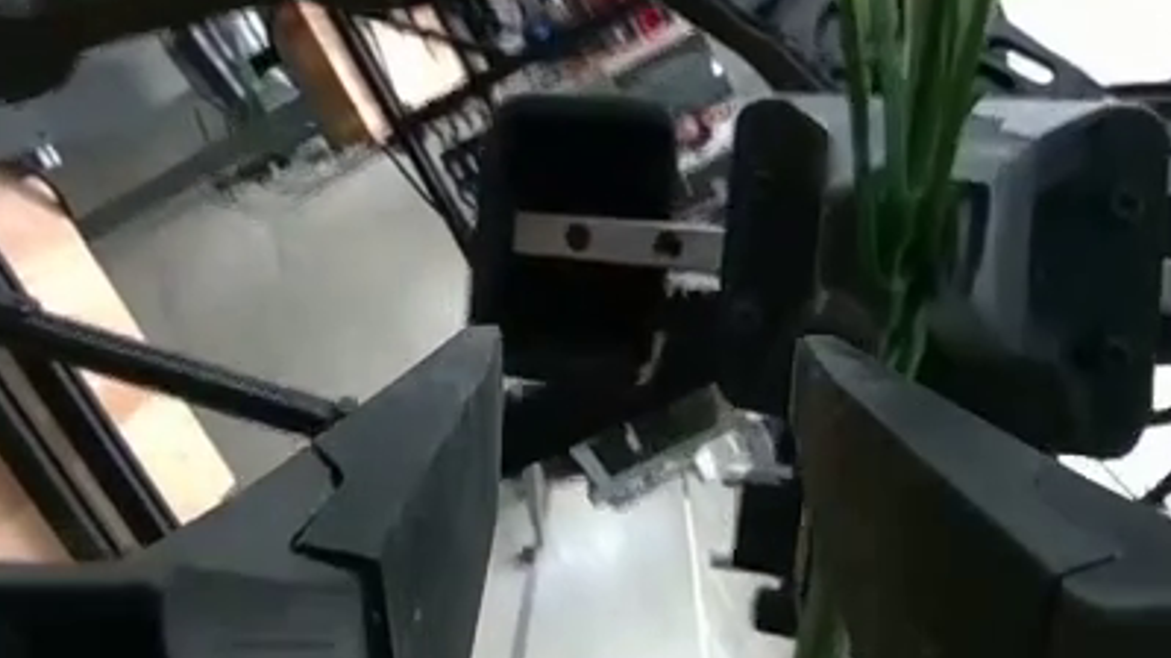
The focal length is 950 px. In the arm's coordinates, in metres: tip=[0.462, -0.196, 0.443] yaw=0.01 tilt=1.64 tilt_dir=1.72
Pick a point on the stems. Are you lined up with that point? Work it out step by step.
Stems: at (908, 33)
Going straight down, the gripper lands at: (663, 382)
Error right in the picture ≈ -0.023 m (measured in the arm's xy plane; from this camera angle, the point appears right of the landing spot)
Error up in the picture ≈ 0.004 m
Picture right, in the arm's axes = (cos(yaw), sin(yaw)) = (cos(0.01), sin(0.01)) = (1.000, 0.010)
Picture up, in the arm's axes = (-sin(yaw), cos(yaw)) = (-0.010, 1.000)
Move = error right * picture right + error up * picture up = -0.023 * (1.000, 0.010) + 0.004 * (-0.010, 1.000) = (-0.023, 0.004) m
New position = tip + move = (0.462, -0.196) + (-0.023, 0.004) = (0.439, -0.192) m
Length of the move = sqrt((-0.023)^2 + 0.004^2) = 0.023 m
Lined up (within 0.02 m)? 0.023 >= 0.02, so no
